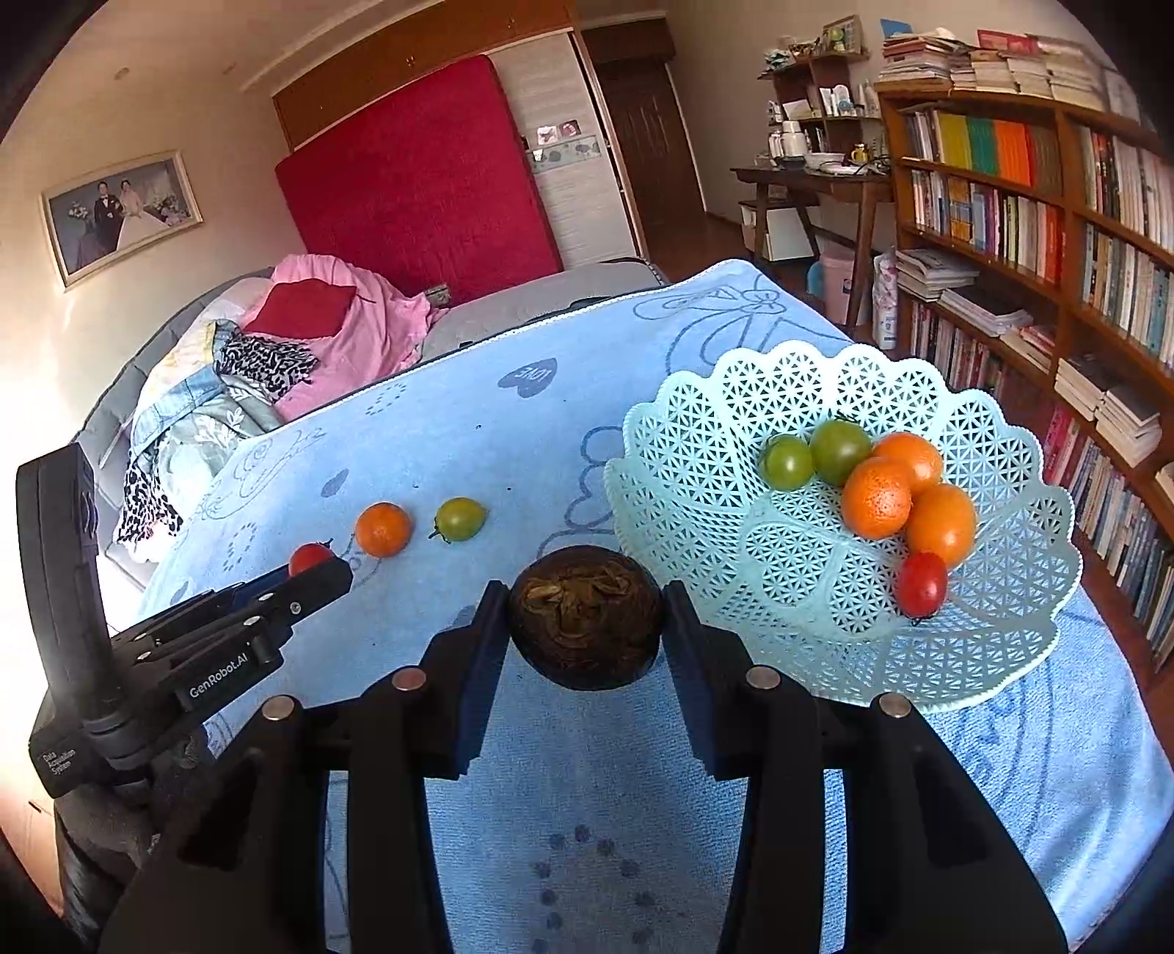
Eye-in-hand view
Suppose the red tomato seen at x=919, y=588 is pushed on its left side, camera view. Does it slide toward the dark brown fruit seen at x=585, y=607?
No.

Which side of the dark brown fruit seen at x=585, y=607 is the inner side, facing the red tomato seen at x=919, y=588, in the image, left or right?
Right.

